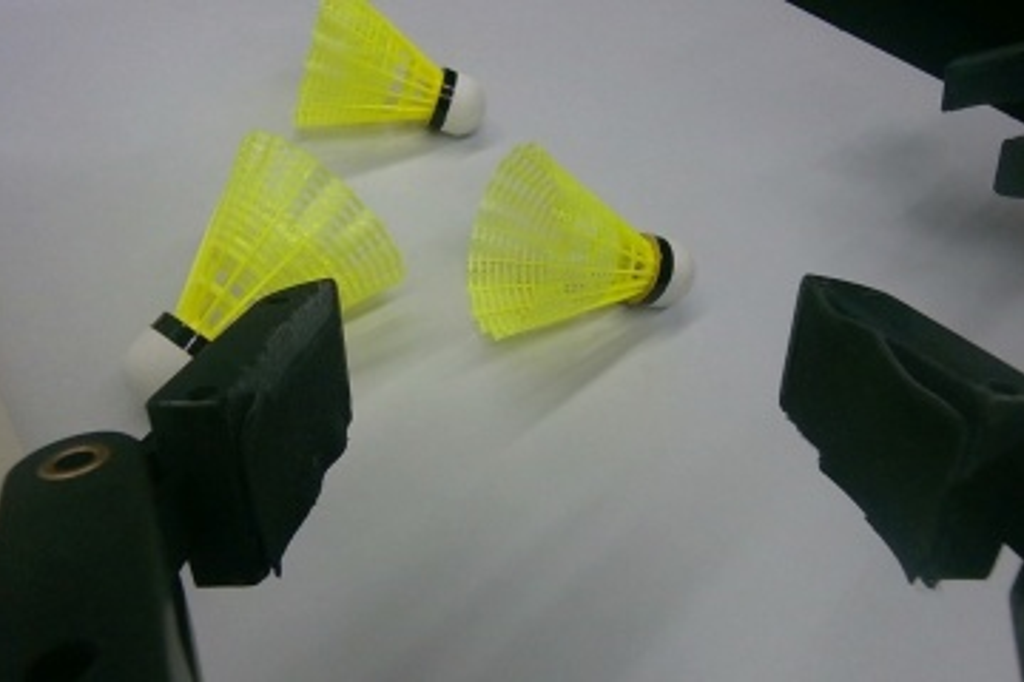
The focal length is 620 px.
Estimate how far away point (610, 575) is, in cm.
17.8
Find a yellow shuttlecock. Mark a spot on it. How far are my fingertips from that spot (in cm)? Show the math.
Where the fingertips would meet: pixel (578, 352), depth ≈ 11.2 cm
Yellow shuttlecock: pixel (561, 262), depth ≈ 21.7 cm
Ahead = object depth - fingertip depth = 21.7 - 11.2 = 10.5 cm
Right of the fingertips ≈ 0.4 cm
Down from the fingertips ≈ -3.0 cm
Total distance = √(ahead² + right² + down²) = √(10.5² + 0.4² + (-3.0)²) = 10.9 cm
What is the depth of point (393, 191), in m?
0.26
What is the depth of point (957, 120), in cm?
39.7
